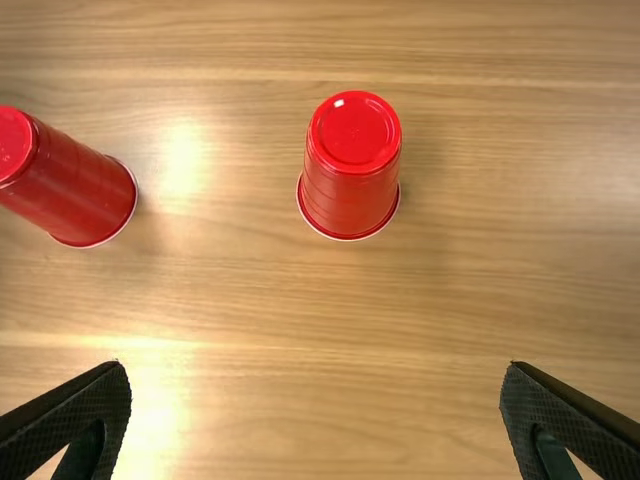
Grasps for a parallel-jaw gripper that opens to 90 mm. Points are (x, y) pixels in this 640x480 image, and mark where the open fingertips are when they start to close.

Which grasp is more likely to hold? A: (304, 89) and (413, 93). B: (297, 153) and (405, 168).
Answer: B

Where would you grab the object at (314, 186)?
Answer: [[292, 159], [409, 172]]

